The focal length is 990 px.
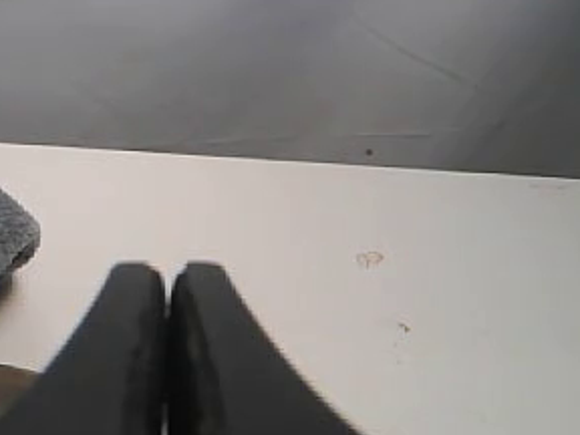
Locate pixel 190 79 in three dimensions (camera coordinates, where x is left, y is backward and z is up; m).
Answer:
(0.087, -0.872, 0.122)

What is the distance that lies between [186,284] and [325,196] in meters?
0.535

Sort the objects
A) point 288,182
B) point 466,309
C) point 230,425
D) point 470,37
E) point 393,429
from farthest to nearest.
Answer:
point 470,37, point 288,182, point 466,309, point 393,429, point 230,425

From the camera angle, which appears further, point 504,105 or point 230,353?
point 504,105

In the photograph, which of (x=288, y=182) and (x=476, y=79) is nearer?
(x=288, y=182)

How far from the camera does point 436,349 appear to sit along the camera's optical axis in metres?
0.513

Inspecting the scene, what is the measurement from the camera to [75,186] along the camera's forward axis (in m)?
0.637

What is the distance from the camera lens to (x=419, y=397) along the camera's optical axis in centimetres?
47.9

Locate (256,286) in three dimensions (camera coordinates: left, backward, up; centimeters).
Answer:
(1.8, -54.7, -3.7)

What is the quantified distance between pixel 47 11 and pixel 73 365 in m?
0.802

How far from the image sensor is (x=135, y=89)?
34.59 inches

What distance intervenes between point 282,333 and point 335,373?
37mm

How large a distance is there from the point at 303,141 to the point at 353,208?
27.5 centimetres

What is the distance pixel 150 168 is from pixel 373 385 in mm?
247

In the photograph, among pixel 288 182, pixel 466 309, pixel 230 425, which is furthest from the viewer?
pixel 288 182

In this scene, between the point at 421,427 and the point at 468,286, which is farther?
the point at 468,286

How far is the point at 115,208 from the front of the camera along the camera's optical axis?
61.3 cm

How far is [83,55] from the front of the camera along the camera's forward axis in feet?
2.834

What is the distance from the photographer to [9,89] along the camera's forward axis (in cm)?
88.8

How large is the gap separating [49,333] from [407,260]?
0.683ft

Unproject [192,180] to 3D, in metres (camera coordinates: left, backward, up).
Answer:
(0.064, -0.652, 0.024)

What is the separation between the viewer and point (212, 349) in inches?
3.73

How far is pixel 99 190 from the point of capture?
24.92 inches
